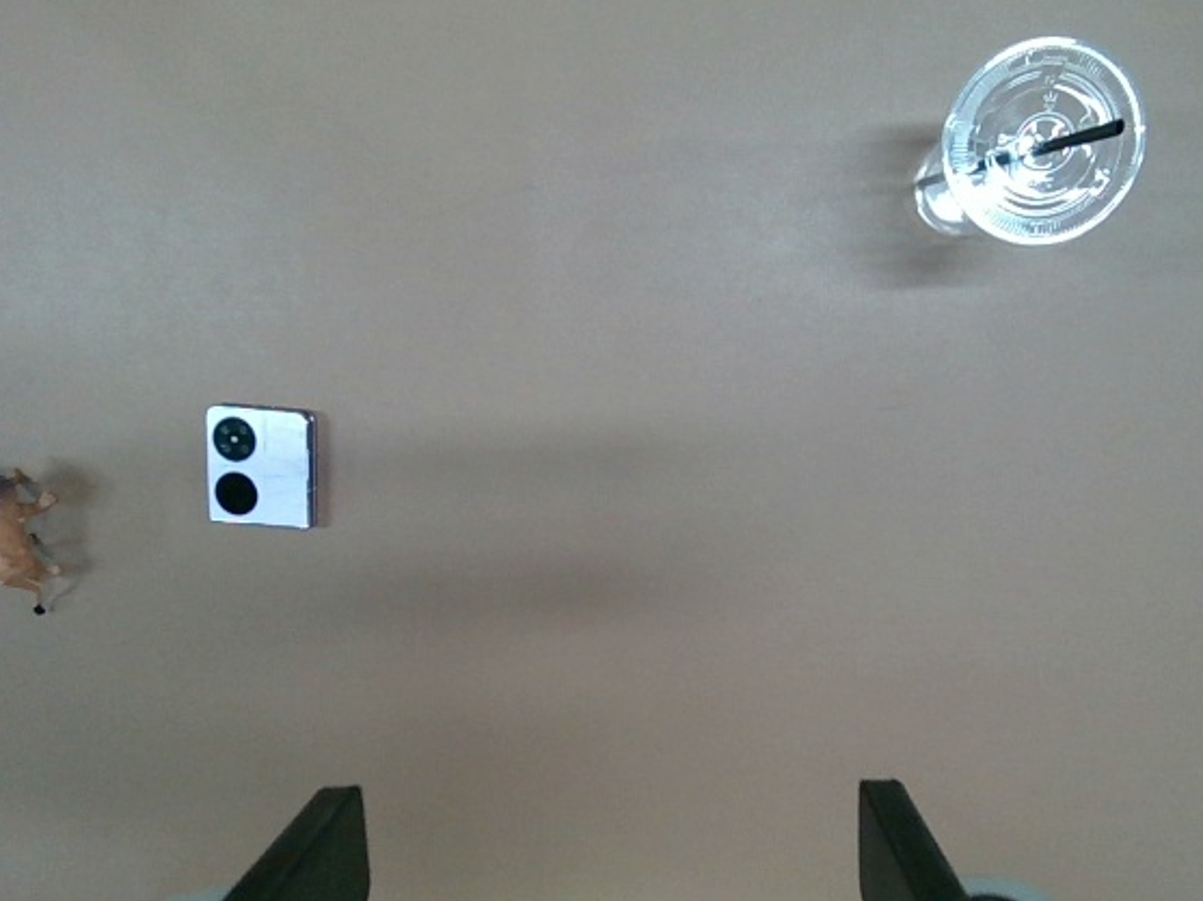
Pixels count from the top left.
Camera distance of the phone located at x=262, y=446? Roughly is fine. 23 in
